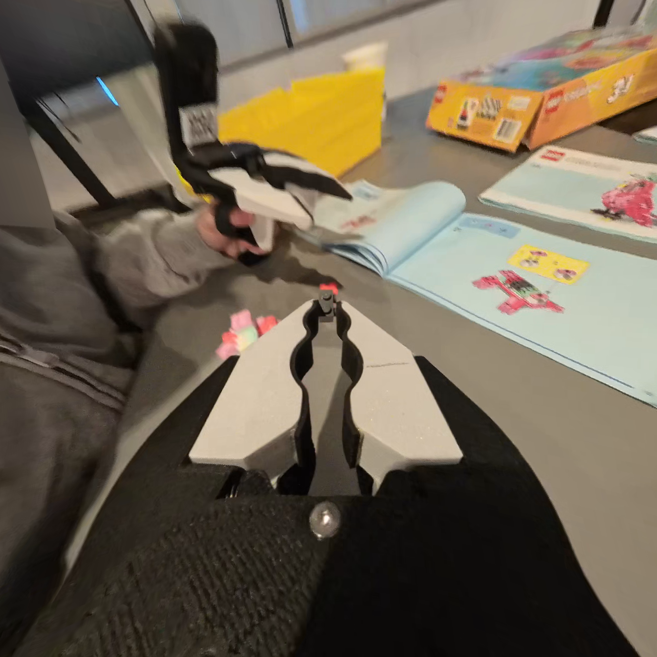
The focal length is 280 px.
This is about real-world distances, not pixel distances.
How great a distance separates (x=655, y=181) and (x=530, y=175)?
0.332 ft

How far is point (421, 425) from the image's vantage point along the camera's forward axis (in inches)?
2.83

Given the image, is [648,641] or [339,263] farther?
[339,263]

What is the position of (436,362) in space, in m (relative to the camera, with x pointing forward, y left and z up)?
(0.195, -0.076, -0.024)

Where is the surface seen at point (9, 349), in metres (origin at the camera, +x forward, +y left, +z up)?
(0.169, 0.196, -0.013)

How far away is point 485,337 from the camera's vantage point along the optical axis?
19.9 centimetres

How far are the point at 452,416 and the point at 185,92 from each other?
303mm

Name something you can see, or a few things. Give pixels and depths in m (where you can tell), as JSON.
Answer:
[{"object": "red brick", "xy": [327, 286]}, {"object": "lego box", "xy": [533, 103], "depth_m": 0.317}]

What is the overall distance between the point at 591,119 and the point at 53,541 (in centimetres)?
67.8

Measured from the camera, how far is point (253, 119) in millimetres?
497

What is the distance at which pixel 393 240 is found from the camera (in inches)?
10.19

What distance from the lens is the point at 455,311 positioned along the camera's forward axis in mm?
218

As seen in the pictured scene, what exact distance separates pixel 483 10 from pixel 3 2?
2.925 m

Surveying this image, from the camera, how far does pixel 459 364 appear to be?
190 mm

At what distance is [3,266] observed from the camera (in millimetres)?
197

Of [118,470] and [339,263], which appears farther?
[339,263]

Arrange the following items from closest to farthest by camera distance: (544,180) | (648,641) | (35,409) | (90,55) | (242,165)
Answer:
1. (648,641)
2. (35,409)
3. (242,165)
4. (544,180)
5. (90,55)

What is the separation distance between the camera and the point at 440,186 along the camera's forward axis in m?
0.291
